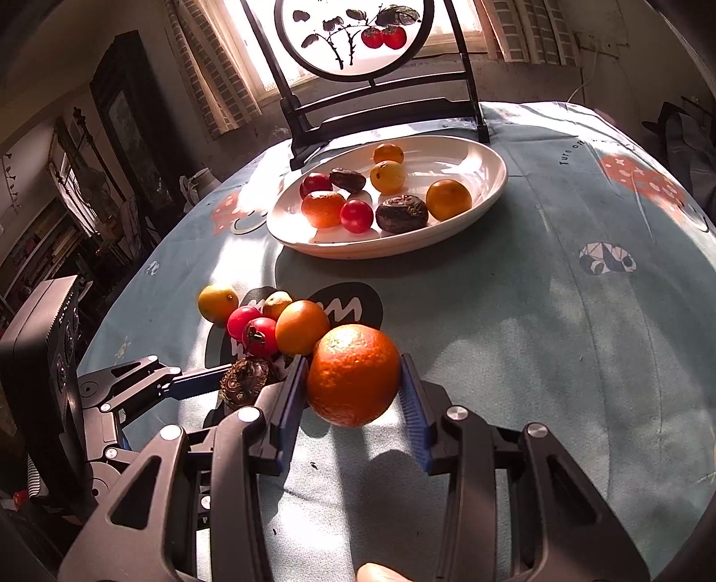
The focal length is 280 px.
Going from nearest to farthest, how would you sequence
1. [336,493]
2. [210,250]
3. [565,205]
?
[336,493]
[565,205]
[210,250]

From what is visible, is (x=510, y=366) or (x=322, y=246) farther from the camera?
(x=322, y=246)

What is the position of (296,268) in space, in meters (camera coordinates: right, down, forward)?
(-0.056, -0.023, 0.256)

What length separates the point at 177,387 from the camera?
0.501ft

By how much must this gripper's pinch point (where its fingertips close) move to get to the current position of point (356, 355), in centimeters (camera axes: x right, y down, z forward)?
(-0.1, -1.3, -2.7)

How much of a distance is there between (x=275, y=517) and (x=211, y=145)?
1.672 meters

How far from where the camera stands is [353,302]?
0.204 metres

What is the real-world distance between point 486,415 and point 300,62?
1.995ft

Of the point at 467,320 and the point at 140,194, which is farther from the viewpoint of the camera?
the point at 140,194

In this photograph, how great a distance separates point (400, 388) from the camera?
0.355 feet

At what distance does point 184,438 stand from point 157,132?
5.989ft

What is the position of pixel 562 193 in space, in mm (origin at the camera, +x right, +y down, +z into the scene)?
(202, -96, 200)

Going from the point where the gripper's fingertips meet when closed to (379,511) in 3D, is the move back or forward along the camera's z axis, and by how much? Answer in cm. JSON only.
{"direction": "back", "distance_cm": 2.6}

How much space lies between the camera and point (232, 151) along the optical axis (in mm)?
1256

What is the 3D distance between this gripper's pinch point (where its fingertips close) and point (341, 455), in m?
0.053

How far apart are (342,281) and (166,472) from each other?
0.190 m

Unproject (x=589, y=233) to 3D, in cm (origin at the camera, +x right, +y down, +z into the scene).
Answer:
(18.8, -4.7, 15.8)

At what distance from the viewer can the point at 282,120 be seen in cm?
107.0

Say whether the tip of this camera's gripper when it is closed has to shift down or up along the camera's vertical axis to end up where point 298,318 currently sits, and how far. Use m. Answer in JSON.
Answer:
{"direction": "up", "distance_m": 0.020}

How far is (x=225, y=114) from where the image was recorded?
944 millimetres

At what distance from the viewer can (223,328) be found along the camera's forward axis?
23.9 cm

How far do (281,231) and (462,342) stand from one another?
19.5cm

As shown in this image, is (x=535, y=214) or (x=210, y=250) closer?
(x=535, y=214)

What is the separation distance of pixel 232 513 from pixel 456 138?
1.267 ft

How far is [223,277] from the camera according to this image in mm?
295

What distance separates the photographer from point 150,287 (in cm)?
36.2

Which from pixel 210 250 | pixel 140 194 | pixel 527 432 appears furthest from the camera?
pixel 140 194
